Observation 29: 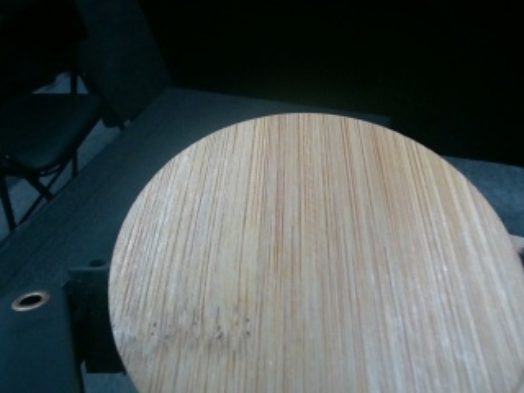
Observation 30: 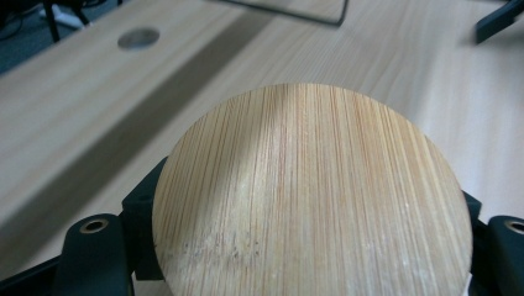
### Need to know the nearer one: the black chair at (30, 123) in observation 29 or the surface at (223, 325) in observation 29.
the surface at (223, 325) in observation 29

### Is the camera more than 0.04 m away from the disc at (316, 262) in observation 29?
Yes.

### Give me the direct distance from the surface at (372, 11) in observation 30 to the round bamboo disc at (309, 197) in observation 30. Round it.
0.44 m

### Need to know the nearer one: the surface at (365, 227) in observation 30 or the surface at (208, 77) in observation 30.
I'd say the surface at (365, 227) in observation 30.

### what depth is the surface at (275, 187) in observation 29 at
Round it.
It's 0.08 m away.

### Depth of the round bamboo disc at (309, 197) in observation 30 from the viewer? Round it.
Roughly 0.07 m from the viewpoint.

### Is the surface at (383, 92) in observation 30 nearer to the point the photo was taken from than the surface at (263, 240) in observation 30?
No.

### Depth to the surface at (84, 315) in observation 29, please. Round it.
I'd say 0.08 m.

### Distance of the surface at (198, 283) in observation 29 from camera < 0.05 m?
No.

